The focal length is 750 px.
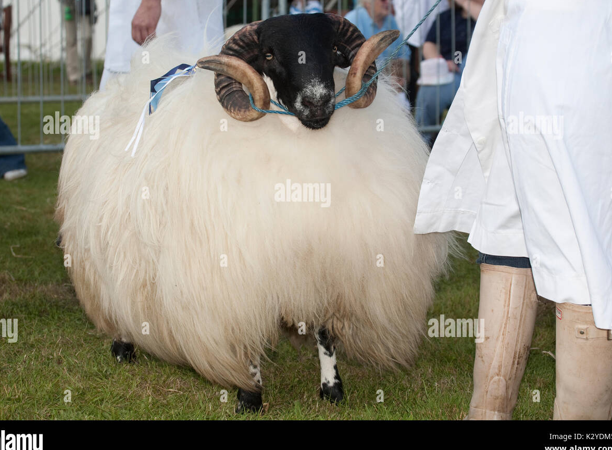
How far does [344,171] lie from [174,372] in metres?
1.34

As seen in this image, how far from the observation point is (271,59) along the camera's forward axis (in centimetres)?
283

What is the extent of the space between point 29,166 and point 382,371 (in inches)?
248

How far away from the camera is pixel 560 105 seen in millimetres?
2121

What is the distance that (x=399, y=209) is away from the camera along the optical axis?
2.92 m

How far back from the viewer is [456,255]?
11.6ft

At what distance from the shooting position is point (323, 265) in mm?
2863

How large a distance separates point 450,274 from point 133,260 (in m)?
2.45

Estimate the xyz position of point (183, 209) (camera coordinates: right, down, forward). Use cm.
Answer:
(-47, -6, 287)

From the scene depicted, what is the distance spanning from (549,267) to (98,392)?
2.01 meters

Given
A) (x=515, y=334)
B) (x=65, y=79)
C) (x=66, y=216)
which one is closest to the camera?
(x=515, y=334)

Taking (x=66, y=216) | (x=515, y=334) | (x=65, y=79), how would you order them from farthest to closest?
(x=65, y=79)
(x=66, y=216)
(x=515, y=334)

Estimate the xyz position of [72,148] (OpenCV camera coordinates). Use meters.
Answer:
(-1.22, -0.40, 3.91)

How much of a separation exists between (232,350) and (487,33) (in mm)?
1526

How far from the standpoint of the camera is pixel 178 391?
3.26 metres

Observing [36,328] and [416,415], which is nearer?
[416,415]

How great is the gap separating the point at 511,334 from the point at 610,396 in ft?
1.18

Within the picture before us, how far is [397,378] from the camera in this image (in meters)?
3.40

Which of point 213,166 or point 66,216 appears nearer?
point 213,166

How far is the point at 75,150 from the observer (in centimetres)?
387

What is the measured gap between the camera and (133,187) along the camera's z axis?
3.03 m

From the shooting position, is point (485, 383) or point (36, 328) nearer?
point (485, 383)

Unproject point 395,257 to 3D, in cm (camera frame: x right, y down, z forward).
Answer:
(35, 13, 295)
